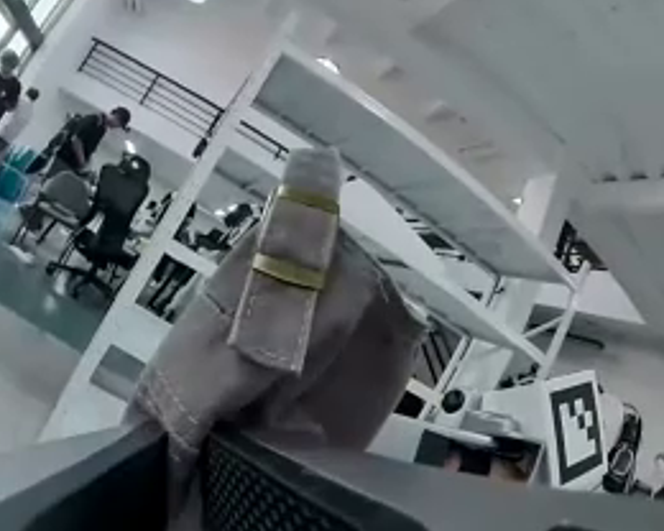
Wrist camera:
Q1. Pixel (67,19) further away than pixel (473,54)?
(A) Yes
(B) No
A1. A

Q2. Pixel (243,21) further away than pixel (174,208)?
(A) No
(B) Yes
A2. B

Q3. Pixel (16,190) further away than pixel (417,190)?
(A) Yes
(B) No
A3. A

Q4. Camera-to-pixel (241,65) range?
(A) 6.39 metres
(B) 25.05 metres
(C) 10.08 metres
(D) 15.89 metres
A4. A

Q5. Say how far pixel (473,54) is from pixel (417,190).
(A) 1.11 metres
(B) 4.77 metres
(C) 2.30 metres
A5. A

